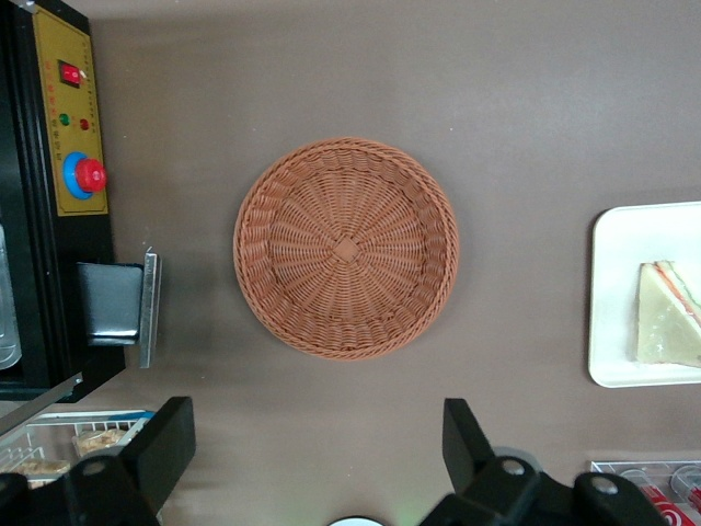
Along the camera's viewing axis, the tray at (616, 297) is 0.602 m out.
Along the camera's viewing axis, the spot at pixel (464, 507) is 0.084 m out.
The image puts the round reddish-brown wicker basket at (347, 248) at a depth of 0.591 m.
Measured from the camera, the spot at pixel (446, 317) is 0.621 m away.
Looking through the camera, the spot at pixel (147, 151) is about 0.592 m away.
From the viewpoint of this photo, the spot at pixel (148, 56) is 0.567 m away.
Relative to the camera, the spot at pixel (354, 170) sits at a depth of 0.569 m.
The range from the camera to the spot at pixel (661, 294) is 0.573 m.
